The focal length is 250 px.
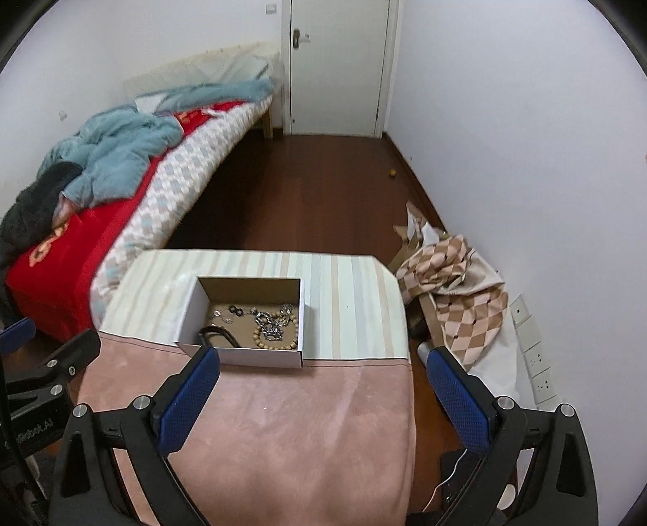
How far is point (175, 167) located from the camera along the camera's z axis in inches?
28.38

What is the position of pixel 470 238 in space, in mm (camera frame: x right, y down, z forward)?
(625, -111, 957)

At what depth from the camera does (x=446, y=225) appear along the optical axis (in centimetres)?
117.9

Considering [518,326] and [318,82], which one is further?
[318,82]

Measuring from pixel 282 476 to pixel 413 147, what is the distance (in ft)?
5.948

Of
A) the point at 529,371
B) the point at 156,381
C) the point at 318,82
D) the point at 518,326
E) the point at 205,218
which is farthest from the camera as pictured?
the point at 318,82

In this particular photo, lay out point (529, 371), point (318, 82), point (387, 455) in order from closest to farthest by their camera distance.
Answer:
point (387, 455) < point (529, 371) < point (318, 82)

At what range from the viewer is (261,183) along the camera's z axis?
1.526 meters

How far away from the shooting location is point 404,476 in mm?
245

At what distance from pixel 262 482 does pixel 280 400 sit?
12.7 cm

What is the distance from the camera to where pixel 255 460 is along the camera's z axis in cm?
25.4

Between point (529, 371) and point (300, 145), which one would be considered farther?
point (300, 145)

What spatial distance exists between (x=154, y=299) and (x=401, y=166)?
1813 millimetres

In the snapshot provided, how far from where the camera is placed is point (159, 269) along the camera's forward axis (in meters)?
0.466

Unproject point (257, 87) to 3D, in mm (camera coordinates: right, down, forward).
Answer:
(-463, -1257, 1463)

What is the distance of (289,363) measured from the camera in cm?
33.4

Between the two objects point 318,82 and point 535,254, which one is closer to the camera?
point 535,254

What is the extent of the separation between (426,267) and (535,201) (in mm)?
424

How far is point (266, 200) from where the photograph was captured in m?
1.394

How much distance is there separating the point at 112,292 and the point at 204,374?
1.726 ft

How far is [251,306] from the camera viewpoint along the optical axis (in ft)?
1.374

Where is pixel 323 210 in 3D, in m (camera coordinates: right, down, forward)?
(0.000, -0.281, 1.349)

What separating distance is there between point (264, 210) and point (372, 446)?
4.078 feet
